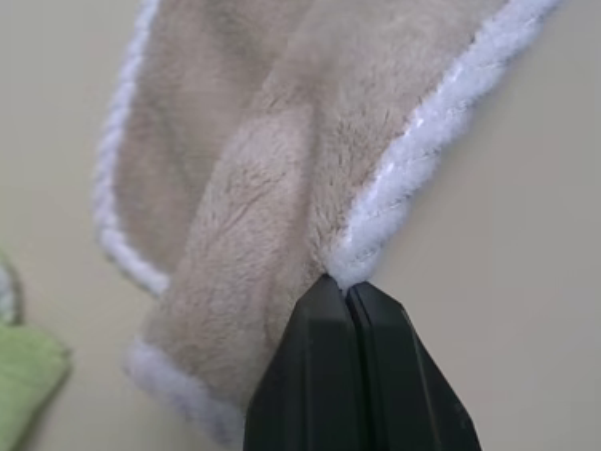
The distance between the camera and the spot at pixel <592, 58> comes out to 19 centimetres.
In the comparison between the spot at pixel <235, 26> and the spot at pixel <170, 423>, the closer to the camera is the spot at pixel <235, 26>.
In this photo, of the spot at pixel <581, 122> and the spot at pixel <39, 431>, the one closer to the camera is the spot at pixel <581, 122>.
The spot at pixel <39, 431> lies at a distance from the spot at pixel <235, 26> of about 19 centimetres.
The spot at pixel <109, 413> has a depth from the camera of 26 centimetres.
The real-world distance between the spot at pixel <518, 186> and the spot at pixel <592, 58> is approximately 4 centimetres.
From the lens, the spot at pixel <518, 186> is about 20 centimetres away.
